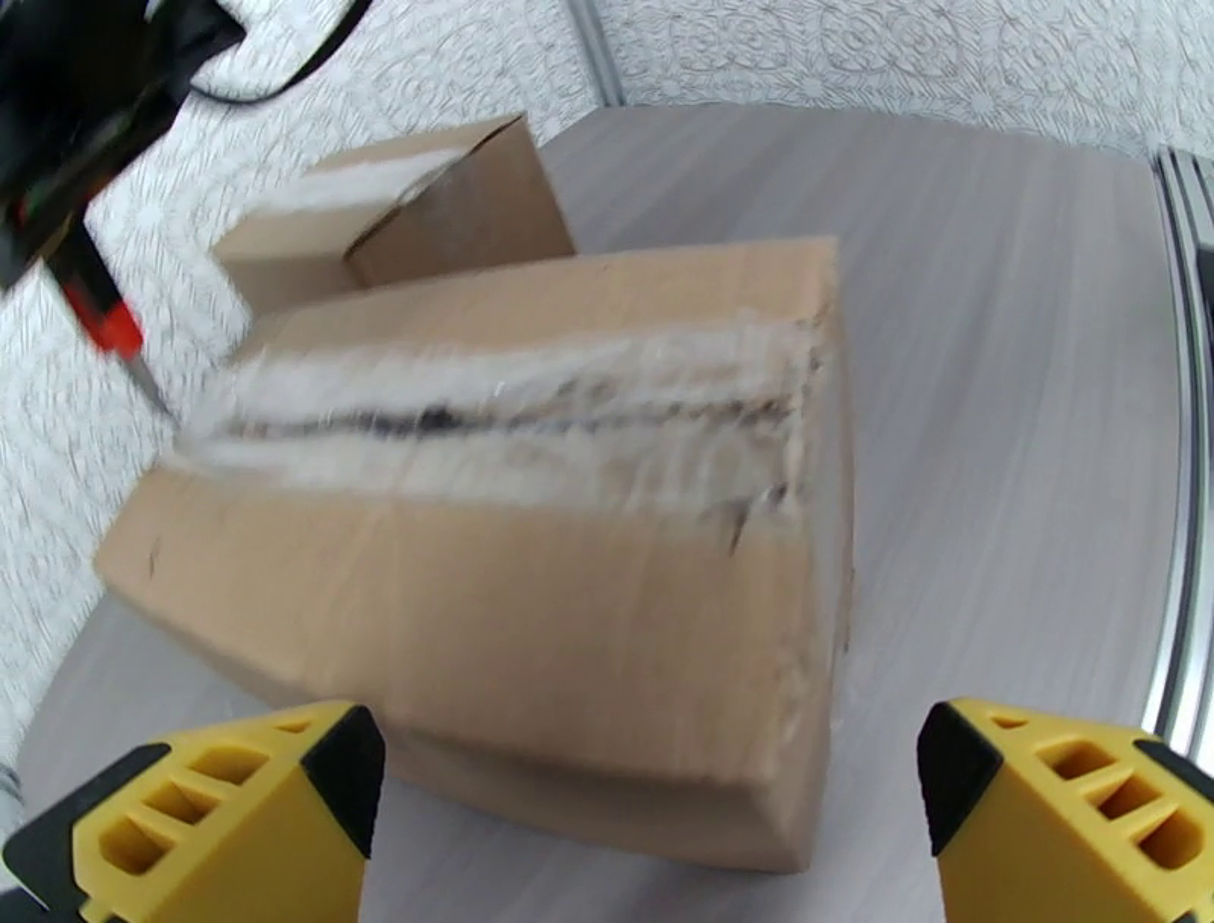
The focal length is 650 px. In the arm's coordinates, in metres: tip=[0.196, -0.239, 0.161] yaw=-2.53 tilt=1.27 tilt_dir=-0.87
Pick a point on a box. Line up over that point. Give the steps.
Box: pixel (452, 199)
Spot straight below the gripper: (660, 754)
Offset right in the picture: about -0.099 m
Offset up in the picture: about 0.255 m
Picture right, in the arm's axes = (cos(yaw), sin(yaw)) = (cos(-2.53), sin(-2.53)) = (-0.819, -0.574)
Picture up, in the arm's axes = (-sin(yaw), cos(yaw)) = (0.574, -0.819)
Move = offset right * picture right + offset up * picture up = -0.099 * (-0.819, -0.574) + 0.255 * (0.574, -0.819) = (0.227, -0.152) m
New position = tip + move = (0.196, -0.239) + (0.227, -0.152) = (0.423, -0.391) m
Distance to move = sqrt(0.227^2 + (-0.152)^2) = 0.273 m
Lined up to begin with (within 0.02 m)? 0.273 >= 0.02, so no
